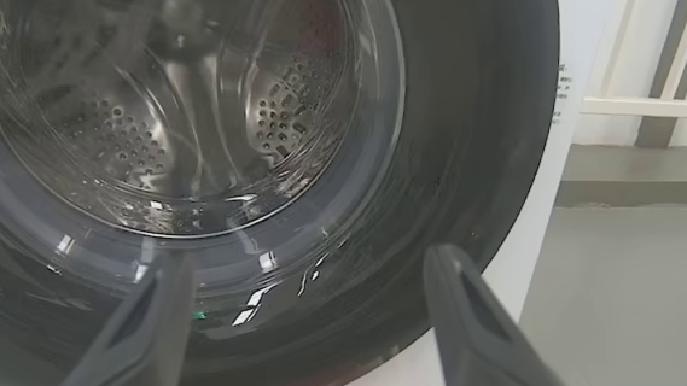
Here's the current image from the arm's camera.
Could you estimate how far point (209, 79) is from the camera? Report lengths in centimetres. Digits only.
43.2

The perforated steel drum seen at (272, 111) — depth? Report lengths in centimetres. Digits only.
45.0

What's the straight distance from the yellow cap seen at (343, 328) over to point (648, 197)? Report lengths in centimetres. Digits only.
not in frame

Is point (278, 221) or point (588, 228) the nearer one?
point (278, 221)

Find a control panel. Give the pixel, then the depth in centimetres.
not visible

